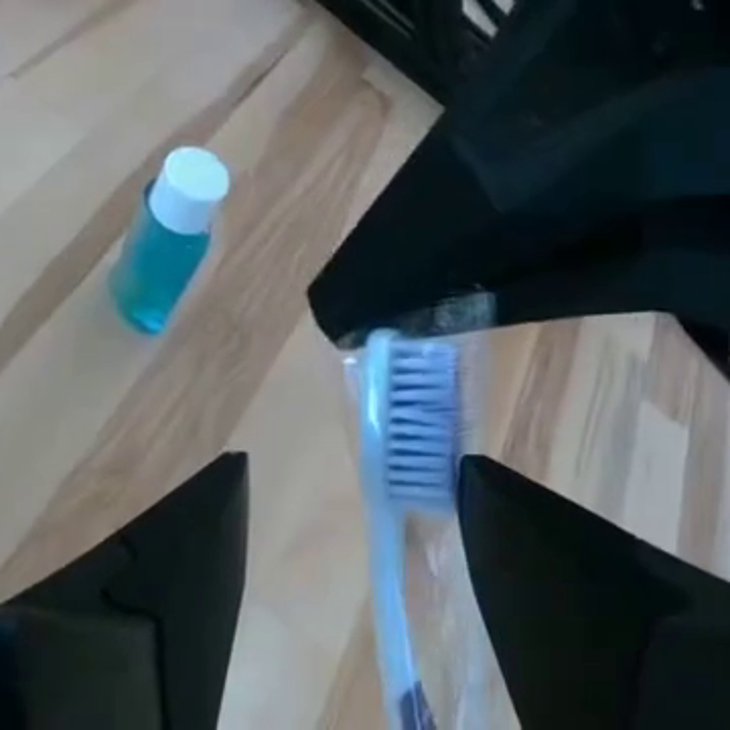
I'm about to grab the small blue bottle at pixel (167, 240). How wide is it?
1.1 inches
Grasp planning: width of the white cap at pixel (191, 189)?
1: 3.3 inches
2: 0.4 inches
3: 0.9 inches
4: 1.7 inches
3
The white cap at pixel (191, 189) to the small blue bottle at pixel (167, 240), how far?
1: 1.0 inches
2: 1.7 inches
1
